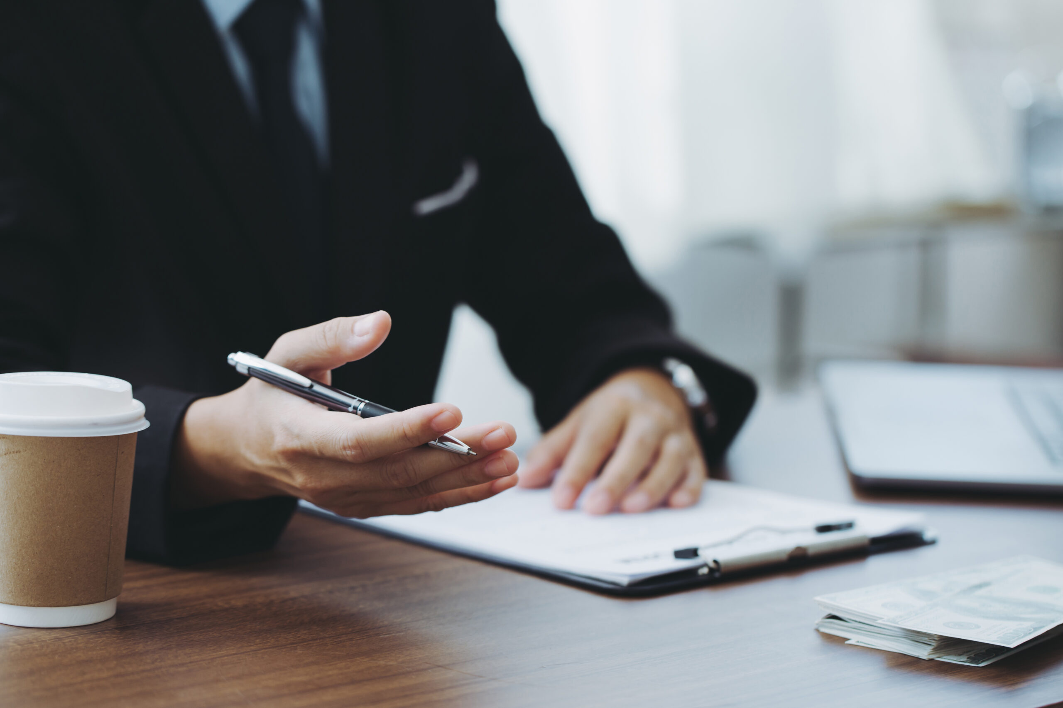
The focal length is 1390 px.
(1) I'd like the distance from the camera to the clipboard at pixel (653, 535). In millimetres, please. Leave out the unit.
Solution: 728
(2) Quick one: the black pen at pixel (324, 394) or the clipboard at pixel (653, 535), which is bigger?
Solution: clipboard
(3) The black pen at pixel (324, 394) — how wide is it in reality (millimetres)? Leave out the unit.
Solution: 9
